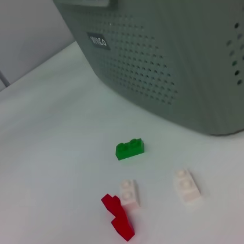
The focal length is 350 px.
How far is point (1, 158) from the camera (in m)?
0.537
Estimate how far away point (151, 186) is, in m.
0.346
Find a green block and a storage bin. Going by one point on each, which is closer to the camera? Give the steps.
Green block: pixel (129, 149), depth ≈ 39.3 cm
Storage bin: pixel (192, 53), depth ≈ 29.3 cm
Comparison: 29.3 < 39.3
Closer: storage bin
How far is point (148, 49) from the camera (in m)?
0.334
